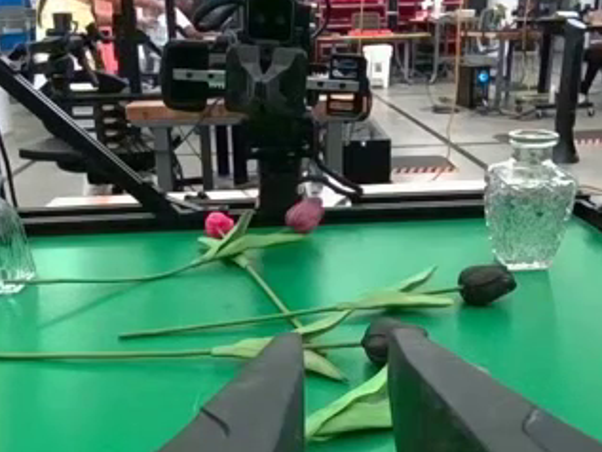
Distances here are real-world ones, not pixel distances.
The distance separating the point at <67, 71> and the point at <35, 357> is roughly 188.8 cm.
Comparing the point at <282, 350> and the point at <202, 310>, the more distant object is the point at <202, 310>.
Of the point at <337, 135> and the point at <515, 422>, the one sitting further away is the point at <337, 135>.
